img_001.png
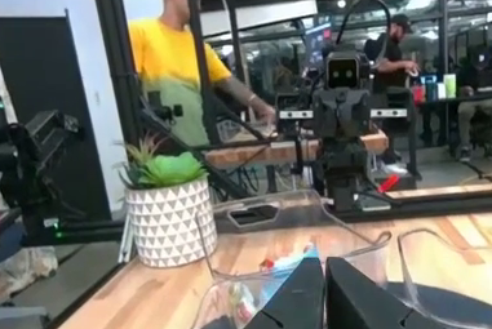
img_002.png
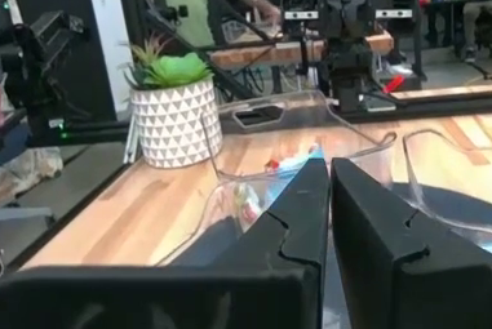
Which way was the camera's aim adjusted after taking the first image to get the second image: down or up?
Down.
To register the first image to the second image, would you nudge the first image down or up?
Up.
